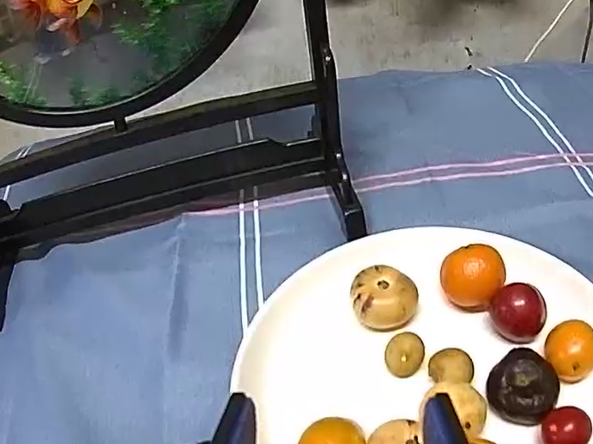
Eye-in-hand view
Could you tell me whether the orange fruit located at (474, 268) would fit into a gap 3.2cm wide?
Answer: no
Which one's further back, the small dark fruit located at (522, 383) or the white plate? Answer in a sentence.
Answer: Measured from the camera, the farther of the small dark fruit located at (522, 383) and the white plate is the white plate.
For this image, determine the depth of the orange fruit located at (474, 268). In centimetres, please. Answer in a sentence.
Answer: Seen from the camera, the orange fruit located at (474, 268) lies at a depth of 33.4cm.
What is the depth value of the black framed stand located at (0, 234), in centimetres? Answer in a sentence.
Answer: Relative to the camera, the black framed stand located at (0, 234) sits at a depth of 41.7cm.
